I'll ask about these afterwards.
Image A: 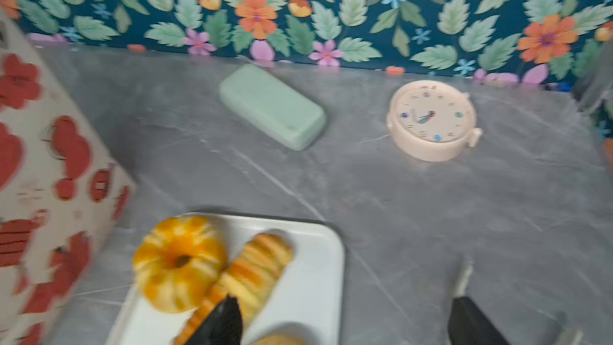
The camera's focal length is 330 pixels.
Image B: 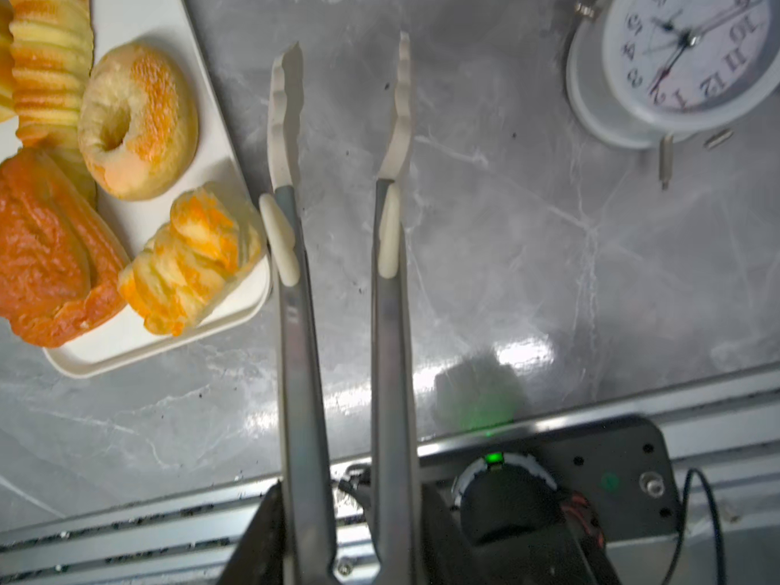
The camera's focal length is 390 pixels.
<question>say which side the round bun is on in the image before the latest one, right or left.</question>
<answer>Left.</answer>
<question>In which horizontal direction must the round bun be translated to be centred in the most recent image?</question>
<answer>Right.</answer>
